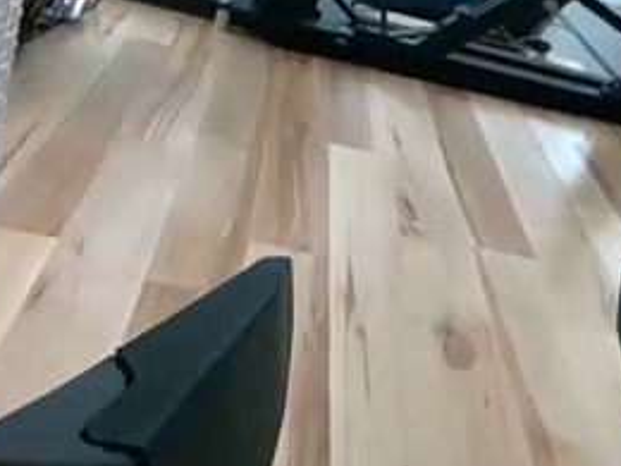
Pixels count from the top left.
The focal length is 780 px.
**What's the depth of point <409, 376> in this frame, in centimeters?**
Depth: 33.8 cm.

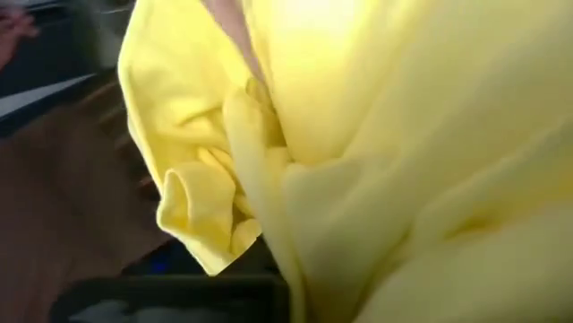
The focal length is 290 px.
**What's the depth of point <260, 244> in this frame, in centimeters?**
Depth: 7.1 cm.

